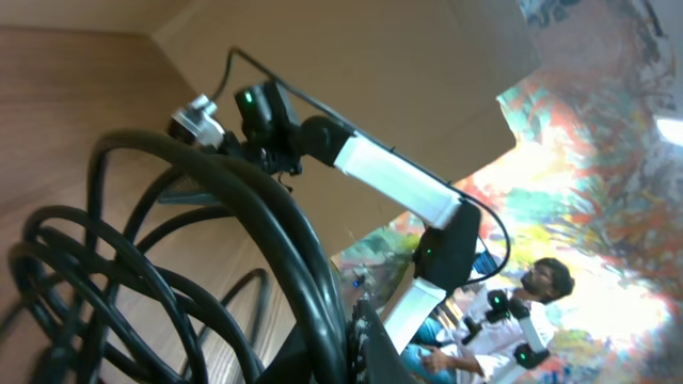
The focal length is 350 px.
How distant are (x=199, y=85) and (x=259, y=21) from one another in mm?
230

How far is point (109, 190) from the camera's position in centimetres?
50.3

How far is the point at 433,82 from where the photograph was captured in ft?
2.912

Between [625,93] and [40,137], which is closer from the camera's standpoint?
[40,137]

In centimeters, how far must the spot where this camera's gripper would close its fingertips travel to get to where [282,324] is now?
65.8

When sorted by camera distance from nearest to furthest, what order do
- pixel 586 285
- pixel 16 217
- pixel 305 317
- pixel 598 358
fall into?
pixel 305 317 < pixel 16 217 < pixel 586 285 < pixel 598 358

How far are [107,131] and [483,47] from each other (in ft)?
2.742

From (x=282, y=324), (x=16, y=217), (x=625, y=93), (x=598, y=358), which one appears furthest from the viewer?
(x=598, y=358)

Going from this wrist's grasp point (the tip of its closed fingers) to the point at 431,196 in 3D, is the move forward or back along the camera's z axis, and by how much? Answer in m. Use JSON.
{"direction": "forward", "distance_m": 0.375}

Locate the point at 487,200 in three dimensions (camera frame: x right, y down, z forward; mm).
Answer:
(1106, 53, 2636)

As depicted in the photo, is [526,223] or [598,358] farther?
[598,358]

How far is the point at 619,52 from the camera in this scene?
222.8 centimetres

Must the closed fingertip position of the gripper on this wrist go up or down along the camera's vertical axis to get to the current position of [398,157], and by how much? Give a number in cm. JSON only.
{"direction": "up", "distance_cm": 8.3}

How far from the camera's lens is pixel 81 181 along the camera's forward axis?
471mm

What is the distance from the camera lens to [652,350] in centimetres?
314.1

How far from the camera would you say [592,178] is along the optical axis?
100.82 inches

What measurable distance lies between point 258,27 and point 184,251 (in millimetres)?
567

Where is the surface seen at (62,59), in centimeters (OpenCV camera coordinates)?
(-45.5, -21.8, 55.7)

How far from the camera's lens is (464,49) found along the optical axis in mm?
857

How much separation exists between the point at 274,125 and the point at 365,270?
7.730ft

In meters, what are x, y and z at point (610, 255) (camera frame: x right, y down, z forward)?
(2.189, 0.509, 2.787)

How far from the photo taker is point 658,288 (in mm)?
2882

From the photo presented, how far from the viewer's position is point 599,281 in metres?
2.880

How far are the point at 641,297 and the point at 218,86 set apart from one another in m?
3.710

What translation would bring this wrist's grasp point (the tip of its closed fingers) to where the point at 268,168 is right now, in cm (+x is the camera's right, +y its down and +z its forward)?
(-9.9, -6.8, 37.6)

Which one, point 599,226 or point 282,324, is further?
point 599,226

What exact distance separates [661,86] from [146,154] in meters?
3.081
